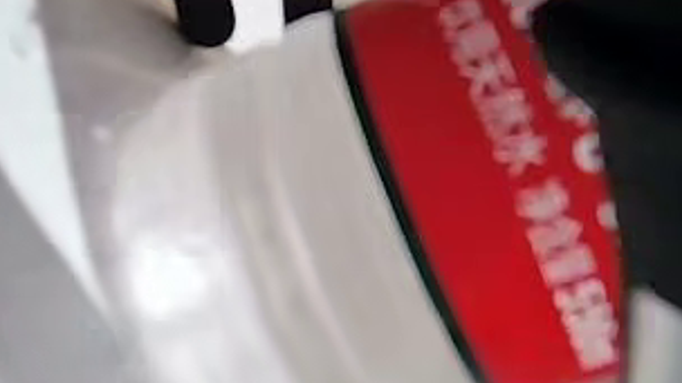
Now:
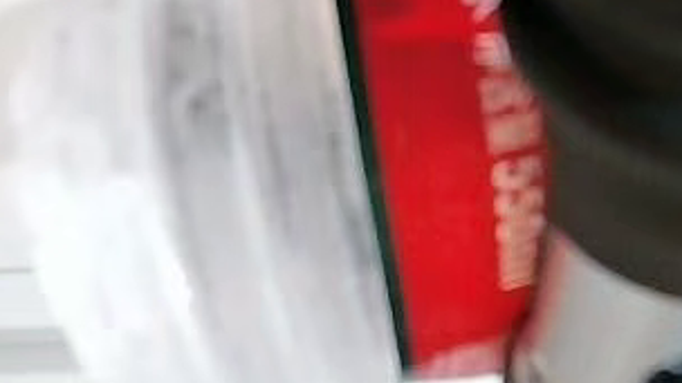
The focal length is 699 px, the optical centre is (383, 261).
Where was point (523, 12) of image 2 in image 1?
on the gripper
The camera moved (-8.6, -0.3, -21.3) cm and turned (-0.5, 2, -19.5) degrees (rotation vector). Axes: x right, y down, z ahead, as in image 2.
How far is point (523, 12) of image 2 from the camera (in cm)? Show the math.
Match in image 1: it moves with the camera, so can't triangulate
Depth by eye ~ 6.5 cm
